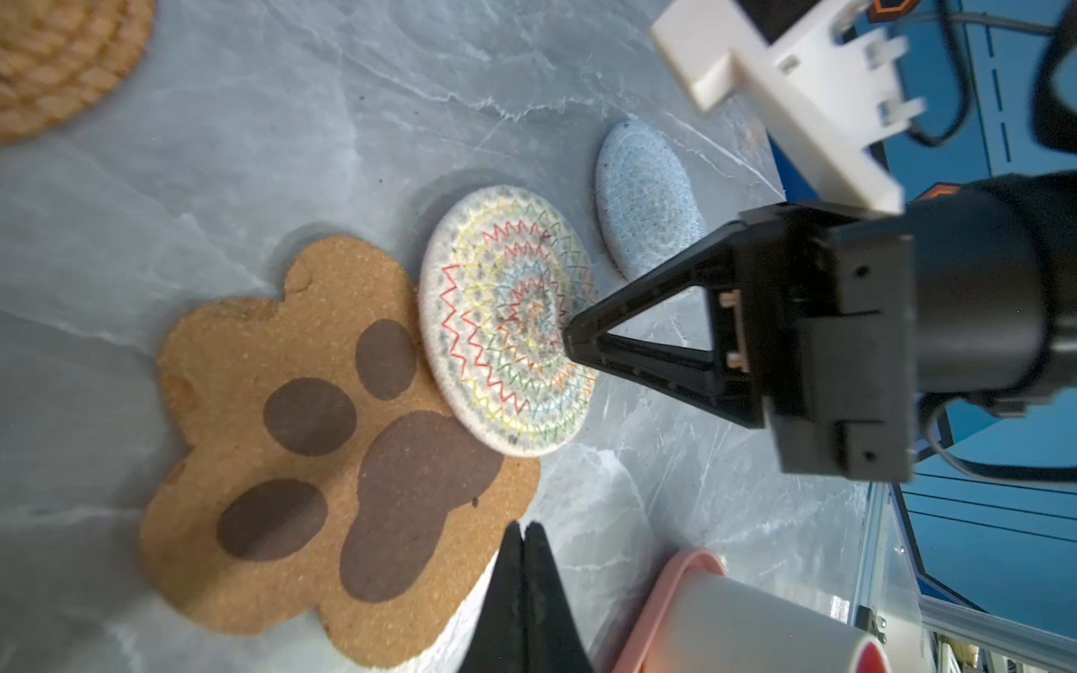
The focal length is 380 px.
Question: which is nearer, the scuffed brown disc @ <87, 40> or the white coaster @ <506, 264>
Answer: scuffed brown disc

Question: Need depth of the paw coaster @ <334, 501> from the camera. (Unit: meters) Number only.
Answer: 0.112

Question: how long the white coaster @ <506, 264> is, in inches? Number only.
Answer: 4.0

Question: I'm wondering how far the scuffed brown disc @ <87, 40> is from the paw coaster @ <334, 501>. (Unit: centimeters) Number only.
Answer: 12.6

